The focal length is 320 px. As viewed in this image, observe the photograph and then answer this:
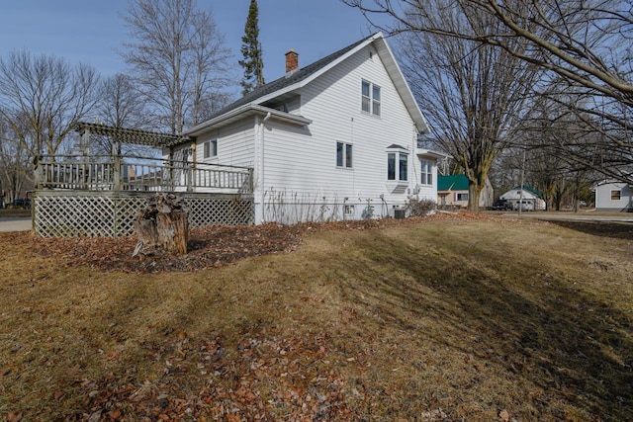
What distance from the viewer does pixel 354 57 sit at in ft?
47.3

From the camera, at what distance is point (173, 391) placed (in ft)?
8.75

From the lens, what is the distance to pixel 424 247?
27.1 ft

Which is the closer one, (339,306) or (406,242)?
(339,306)

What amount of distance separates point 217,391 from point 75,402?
105 centimetres

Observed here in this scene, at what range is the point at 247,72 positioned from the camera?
35.0 metres

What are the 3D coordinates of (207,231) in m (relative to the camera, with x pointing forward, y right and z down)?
(9.00, -3.07, 0.58)

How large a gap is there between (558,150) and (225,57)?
981 inches

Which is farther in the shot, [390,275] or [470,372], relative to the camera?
[390,275]

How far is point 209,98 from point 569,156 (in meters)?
25.0

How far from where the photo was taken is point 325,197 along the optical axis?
1354 cm

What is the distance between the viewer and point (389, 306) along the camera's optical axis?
449 centimetres

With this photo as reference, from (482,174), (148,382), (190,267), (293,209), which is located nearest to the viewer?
(148,382)

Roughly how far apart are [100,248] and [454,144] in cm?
2032

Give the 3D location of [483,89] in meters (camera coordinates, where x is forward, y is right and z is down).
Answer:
(17.83, 9.28, -6.77)

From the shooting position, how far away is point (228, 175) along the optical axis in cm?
1110

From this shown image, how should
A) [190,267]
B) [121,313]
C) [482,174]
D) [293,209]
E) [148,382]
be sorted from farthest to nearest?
[482,174] → [293,209] → [190,267] → [121,313] → [148,382]

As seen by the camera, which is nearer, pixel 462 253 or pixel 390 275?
pixel 390 275

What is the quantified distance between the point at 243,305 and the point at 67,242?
6097 mm

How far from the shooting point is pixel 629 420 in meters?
2.45

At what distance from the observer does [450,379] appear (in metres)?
2.92

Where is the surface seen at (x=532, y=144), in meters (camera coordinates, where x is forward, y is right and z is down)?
(6.02, 4.07, -1.25)

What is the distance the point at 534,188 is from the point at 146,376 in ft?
198
